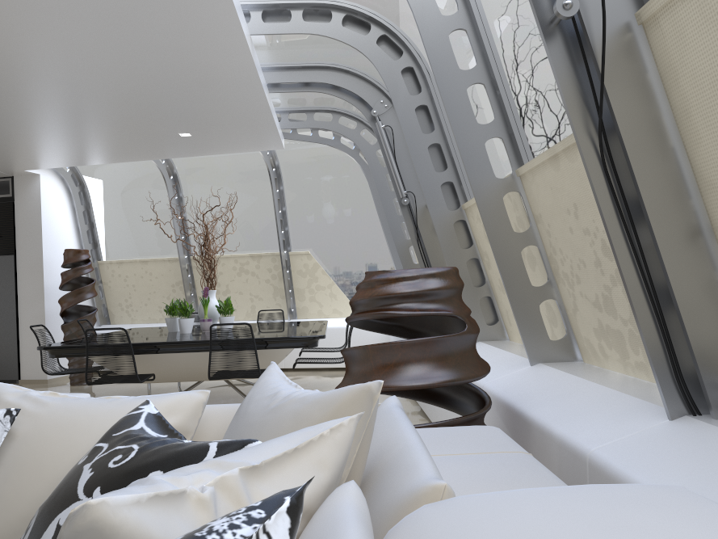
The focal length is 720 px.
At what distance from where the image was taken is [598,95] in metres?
2.19

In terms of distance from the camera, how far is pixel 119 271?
11.0m

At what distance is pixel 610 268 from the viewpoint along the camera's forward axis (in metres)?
2.91

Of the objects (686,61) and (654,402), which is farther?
(654,402)

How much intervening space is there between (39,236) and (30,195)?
1.90 ft

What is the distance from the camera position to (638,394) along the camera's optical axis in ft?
8.51

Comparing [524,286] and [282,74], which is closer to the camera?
[524,286]

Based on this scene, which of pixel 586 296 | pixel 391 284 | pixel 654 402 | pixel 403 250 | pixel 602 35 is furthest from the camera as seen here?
pixel 403 250

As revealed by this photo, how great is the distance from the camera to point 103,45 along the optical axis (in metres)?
4.99

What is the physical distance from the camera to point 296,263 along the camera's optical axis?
34.2 feet

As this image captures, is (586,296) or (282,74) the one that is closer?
(586,296)

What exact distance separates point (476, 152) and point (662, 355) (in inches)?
71.2

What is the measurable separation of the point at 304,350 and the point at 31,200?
469 centimetres

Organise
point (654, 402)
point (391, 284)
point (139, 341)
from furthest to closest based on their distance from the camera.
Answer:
1. point (139, 341)
2. point (391, 284)
3. point (654, 402)

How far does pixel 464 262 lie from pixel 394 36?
5.67 ft

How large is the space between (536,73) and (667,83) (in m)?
1.19

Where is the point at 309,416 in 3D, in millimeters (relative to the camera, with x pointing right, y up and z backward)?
(-98, -294, -1425)

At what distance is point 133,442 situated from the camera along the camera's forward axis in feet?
4.64

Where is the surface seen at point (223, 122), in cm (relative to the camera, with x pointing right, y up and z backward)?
(-139, 150, -735)

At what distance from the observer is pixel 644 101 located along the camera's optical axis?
2.11 m

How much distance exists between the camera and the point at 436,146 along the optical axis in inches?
211

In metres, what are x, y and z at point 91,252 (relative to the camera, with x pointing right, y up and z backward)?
(-4.13, 0.26, -11.06)

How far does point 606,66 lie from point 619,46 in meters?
0.07
